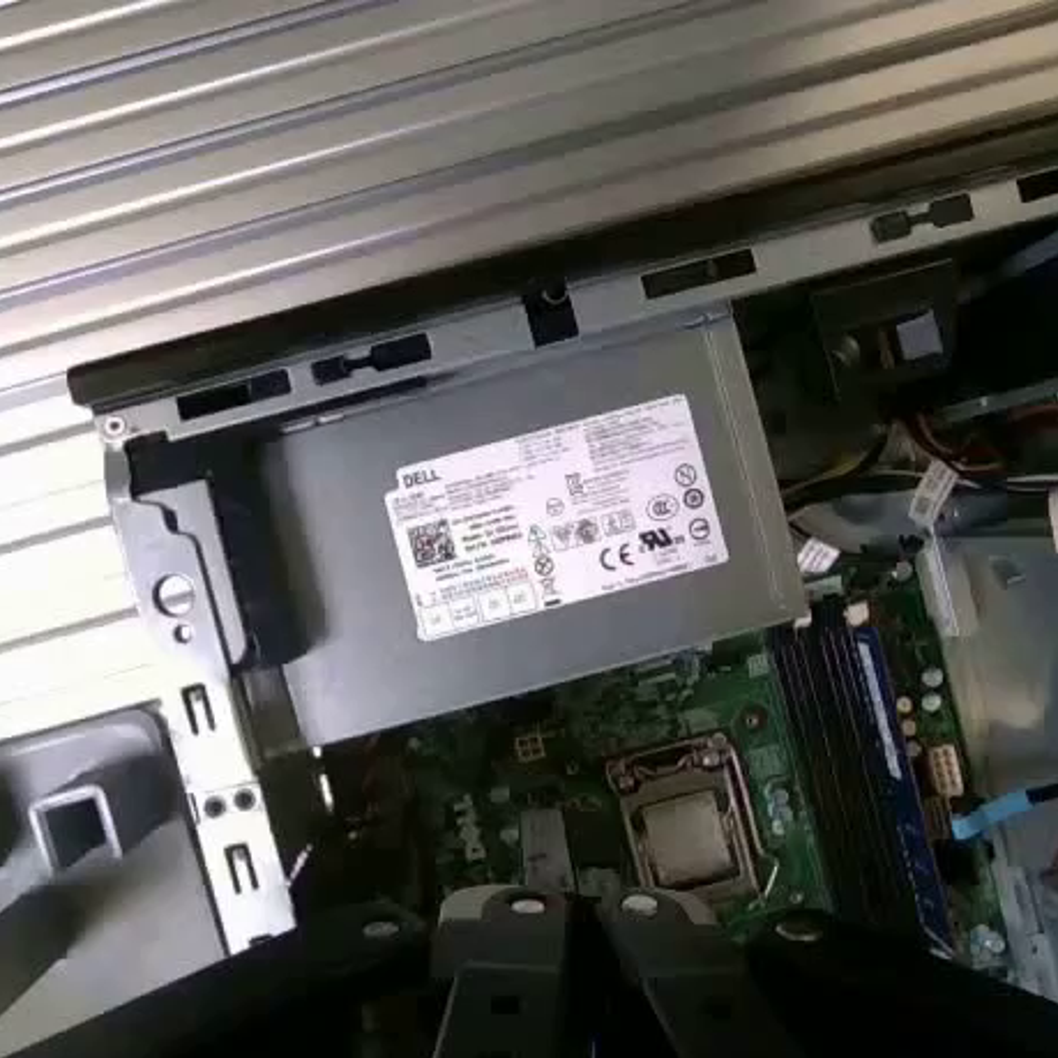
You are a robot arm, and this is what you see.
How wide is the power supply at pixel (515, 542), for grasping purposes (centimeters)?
Looks like 7.5 centimeters.

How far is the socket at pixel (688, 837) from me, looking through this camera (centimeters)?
36.3 centimeters, roughly.

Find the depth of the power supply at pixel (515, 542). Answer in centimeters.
22.3 centimeters or so.

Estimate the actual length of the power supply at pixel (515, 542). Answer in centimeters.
Roughly 12.1 centimeters at its longest.

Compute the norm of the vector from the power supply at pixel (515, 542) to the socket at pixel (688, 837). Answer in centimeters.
approx 19.5 centimeters

